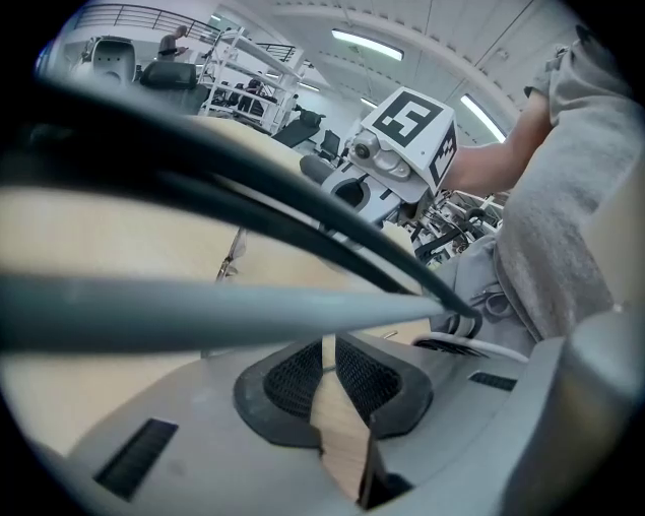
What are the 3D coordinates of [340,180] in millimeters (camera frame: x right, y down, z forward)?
(21, -90, 164)

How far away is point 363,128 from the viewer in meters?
0.121

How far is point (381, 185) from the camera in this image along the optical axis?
13.7 centimetres

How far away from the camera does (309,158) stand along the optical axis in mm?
356

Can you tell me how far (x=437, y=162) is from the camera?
0.095 meters

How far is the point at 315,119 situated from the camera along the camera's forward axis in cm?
113.5

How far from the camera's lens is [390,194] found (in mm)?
132

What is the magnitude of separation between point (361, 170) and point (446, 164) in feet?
0.282

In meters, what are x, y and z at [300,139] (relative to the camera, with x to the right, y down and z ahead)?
(-0.204, -1.060, 1.164)

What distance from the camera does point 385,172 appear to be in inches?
4.95

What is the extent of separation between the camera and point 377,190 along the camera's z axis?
0.458ft

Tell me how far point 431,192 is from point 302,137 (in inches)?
58.57

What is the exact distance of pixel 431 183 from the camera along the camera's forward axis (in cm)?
11.2

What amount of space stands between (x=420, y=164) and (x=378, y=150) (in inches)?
1.87

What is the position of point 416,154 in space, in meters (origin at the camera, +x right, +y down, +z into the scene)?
(0.072, -0.079, 0.093)

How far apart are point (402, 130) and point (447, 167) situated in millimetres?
57
